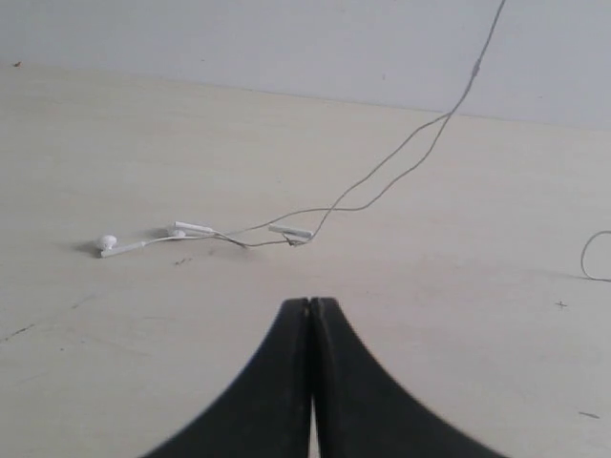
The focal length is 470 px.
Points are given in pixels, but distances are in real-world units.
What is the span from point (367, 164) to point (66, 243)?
327 millimetres

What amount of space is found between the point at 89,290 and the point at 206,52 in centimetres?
39.9

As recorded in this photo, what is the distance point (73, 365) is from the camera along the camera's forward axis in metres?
0.296

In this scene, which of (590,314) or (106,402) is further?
(590,314)

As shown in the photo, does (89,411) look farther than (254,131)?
No

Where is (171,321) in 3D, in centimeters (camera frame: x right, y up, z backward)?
(-9.4, -8.0, -33.3)

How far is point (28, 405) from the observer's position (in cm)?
27.2

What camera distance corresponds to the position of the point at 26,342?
30.4 centimetres

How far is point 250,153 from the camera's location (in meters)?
0.534

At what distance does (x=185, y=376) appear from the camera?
0.987 feet

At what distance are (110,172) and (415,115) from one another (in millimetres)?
436

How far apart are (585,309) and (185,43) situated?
549mm

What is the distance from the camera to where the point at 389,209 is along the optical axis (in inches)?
19.14

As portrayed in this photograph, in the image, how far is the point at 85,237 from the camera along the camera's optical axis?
15.25 inches

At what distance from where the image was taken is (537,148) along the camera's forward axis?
26.39 inches

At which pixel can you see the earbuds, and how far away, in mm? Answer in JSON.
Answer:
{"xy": [108, 243], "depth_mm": 383}

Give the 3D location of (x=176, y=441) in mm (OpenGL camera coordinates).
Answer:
(-17, -31, -62)
